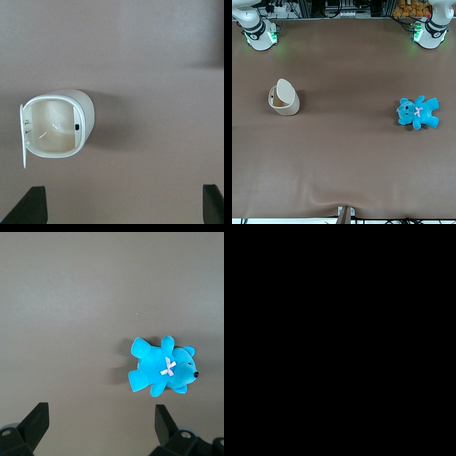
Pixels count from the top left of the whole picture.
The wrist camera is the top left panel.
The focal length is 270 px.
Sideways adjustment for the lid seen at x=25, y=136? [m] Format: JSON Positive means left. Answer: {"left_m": 0.233}
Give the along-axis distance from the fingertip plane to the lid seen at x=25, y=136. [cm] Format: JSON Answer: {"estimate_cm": 37.1}
